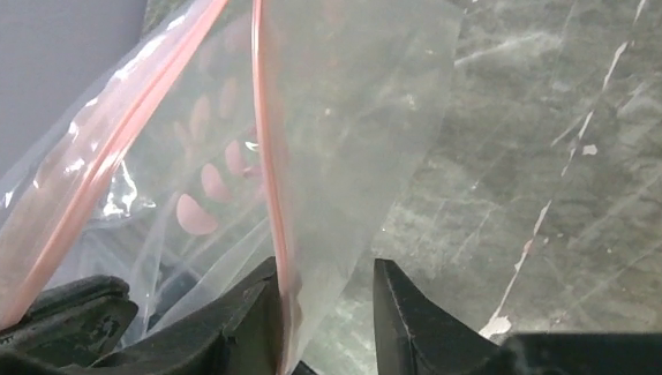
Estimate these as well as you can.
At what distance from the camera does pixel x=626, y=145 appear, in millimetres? Roughly 280 millimetres
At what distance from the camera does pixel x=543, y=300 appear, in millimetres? Roughly 308 millimetres
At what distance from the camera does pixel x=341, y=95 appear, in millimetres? Roughly 411 millimetres
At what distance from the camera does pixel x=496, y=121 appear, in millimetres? Roughly 329 millimetres
